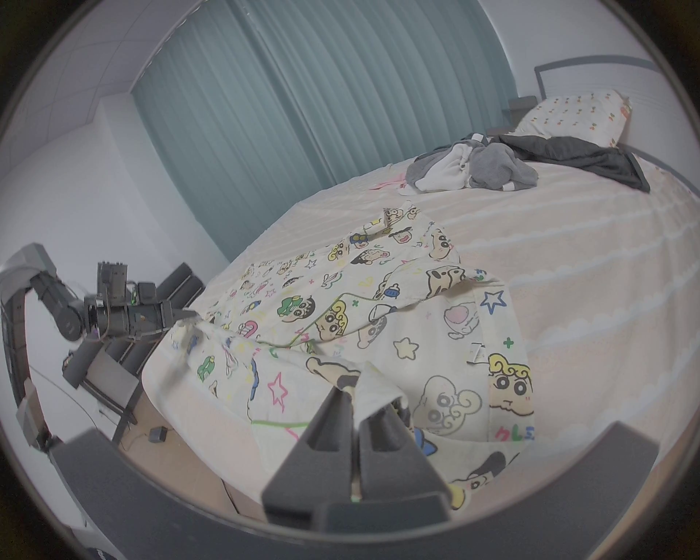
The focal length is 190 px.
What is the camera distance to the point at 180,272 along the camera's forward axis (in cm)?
155.8

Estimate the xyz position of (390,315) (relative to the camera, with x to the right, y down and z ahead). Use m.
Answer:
(0.041, 0.036, 0.187)

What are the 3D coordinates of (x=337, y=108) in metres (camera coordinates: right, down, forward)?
(-0.092, -1.271, 1.094)

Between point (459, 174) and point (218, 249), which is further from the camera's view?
point (218, 249)

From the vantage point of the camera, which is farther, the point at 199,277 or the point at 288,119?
the point at 199,277

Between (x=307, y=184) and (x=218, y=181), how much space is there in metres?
0.96

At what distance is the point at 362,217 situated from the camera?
48.0 centimetres

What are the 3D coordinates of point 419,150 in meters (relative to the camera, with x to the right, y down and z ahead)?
(0.530, -0.992, 1.219)

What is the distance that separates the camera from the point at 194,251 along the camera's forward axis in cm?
174.1

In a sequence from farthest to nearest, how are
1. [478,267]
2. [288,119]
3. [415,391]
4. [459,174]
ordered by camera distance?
[288,119] > [459,174] > [478,267] > [415,391]

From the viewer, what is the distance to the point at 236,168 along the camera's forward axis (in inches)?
56.96

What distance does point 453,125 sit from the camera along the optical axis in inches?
41.67

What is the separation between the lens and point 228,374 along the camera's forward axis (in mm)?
206

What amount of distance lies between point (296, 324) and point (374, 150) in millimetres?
1500

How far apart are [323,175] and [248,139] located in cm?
77.4

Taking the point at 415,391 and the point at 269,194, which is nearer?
the point at 415,391

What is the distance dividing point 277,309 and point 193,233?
2.27 m

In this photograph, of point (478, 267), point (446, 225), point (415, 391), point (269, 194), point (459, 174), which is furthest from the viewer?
point (269, 194)

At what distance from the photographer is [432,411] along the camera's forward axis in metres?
0.10

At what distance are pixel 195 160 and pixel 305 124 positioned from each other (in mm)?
1238

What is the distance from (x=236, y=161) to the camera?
1.40 meters

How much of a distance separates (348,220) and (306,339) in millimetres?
394

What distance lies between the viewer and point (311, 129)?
120.6 cm
